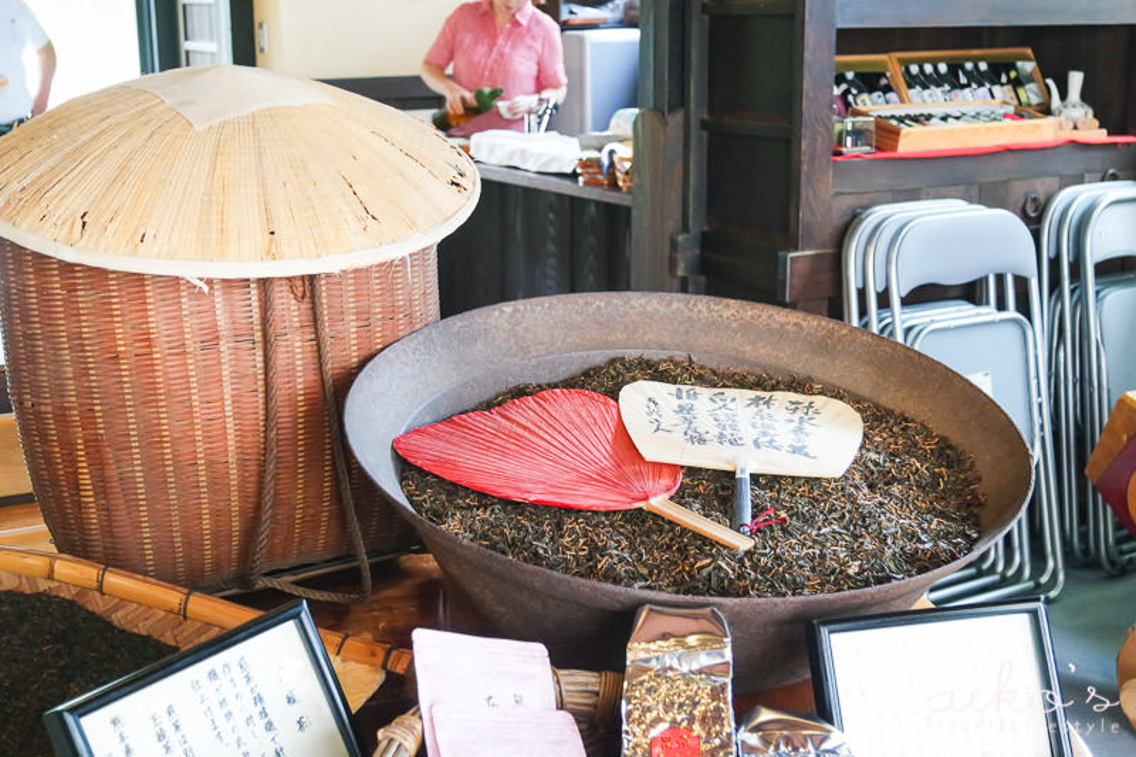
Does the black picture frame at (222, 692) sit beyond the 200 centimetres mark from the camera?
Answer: no
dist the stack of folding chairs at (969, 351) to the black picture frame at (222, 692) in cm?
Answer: 242 centimetres
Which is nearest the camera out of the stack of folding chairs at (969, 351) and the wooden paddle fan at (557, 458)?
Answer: the wooden paddle fan
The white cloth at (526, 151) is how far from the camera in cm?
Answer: 463 centimetres
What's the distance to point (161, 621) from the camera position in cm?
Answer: 179 centimetres
